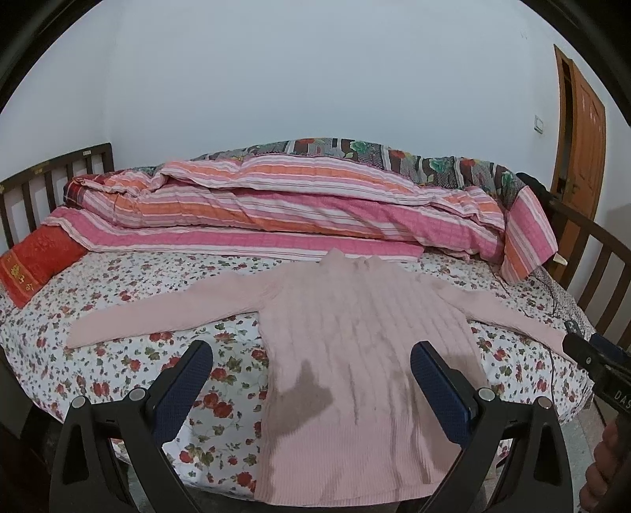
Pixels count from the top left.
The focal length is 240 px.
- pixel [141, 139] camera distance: 782 millimetres
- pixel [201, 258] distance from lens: 540 millimetres
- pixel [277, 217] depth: 613 millimetres
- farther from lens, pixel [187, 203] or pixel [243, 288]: pixel [187, 203]
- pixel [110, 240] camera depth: 552 millimetres
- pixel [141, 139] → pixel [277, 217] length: 857 millimetres
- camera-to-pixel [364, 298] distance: 452 millimetres
